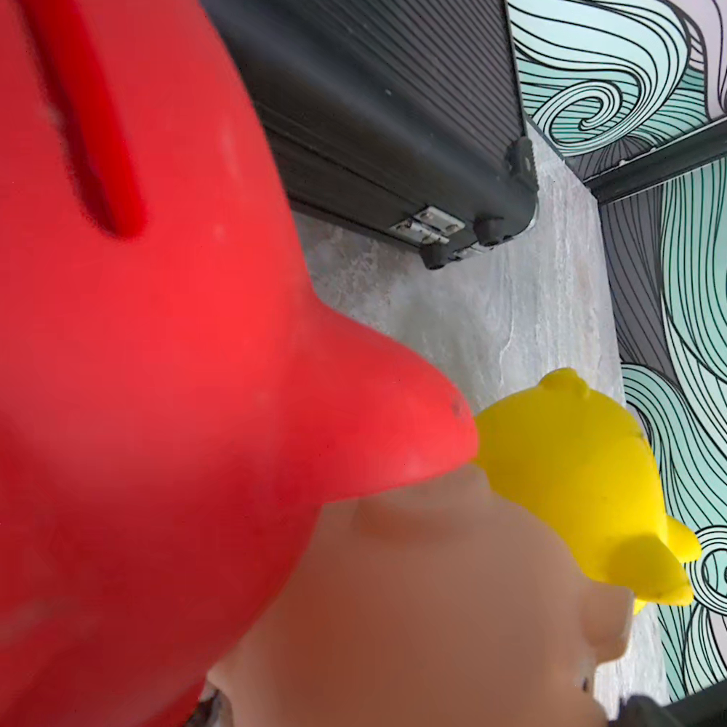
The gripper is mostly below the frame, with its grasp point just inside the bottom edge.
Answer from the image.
1. How far are the tips of the gripper jaws from the black case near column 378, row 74? In centimeters, please. Roughly is fine.
17 cm
